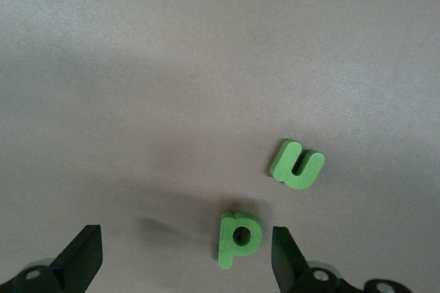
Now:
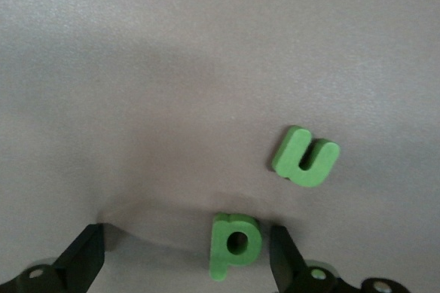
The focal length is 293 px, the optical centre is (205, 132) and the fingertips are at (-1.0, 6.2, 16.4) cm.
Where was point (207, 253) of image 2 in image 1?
[216, 244]
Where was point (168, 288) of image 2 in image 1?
[182, 273]
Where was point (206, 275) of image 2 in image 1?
[215, 262]
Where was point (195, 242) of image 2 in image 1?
[205, 236]
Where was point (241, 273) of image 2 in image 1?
[245, 262]
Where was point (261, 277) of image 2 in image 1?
[262, 266]
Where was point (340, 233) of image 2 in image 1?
[327, 228]
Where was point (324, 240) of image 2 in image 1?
[314, 234]
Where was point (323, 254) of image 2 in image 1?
[314, 247]
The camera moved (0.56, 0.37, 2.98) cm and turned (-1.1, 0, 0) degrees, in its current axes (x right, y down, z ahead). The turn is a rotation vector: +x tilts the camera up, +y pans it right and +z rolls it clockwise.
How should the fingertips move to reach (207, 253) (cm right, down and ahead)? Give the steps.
In image 1: (216, 244)
Lens distortion: small
Corrected for the turn = (216, 244) rotated by (1.1, 0, 0) degrees = (216, 238)
Shift in y = 238 - 253 = -15 px
Pixels from centre = 238 - 132 = 106 px
Depth = (focal length · move down - pixels from centre · move ahead) / shift = (293 · 0.37 - 106 · 2.98) / (-15) = (108.41 - 315.88) / (-15) = -207.47 / (-15) = 13.8 cm
Right of the camera = (x - centre x) · depth / focal length = (207 - 205) · 13.8 / 293 = 0.1 cm
Down from the camera = (y - centre y) · depth / focal length = (253 - 132) · 13.8 / 293 = 5.7 cm
From the fingertips = (right, down, depth) - fingertips = (0.1, 5.7, 13.8) - (-1.0, 6.2, 16.4) = (1.1, -0.5, -2.6) cm
Between the fingers? yes
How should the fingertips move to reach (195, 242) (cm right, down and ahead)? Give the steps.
In image 1: (205, 236)
Lens distortion: small
Corrected for the turn = (205, 236) rotated by (1.1, 0, 0) degrees = (205, 230)
Shift in y = 230 - 242 = -12 px
Pixels from centre = 230 - 132 = 98 px
Depth = (focal length · move down - pixels from centre · move ahead) / shift = (293 · 0.37 - 98 · 2.98) / (-12) = (108.41 - 292.04) / (-12) = -183.63 / (-12) = 15.3 cm
Right of the camera = (x - centre x) · depth / focal length = (195 - 205) · 15.3 / 293 = -0.5 cm
Down from the camera = (y - centre y) · depth / focal length = (242 - 132) · 15.3 / 293 = 5.7 cm
From the fingertips = (right, down, depth) - fingertips = (-0.5, 5.7, 15.3) - (-1.0, 6.2, 16.4) = (0.5, -0.5, -1.1) cm
Between the fingers? yes
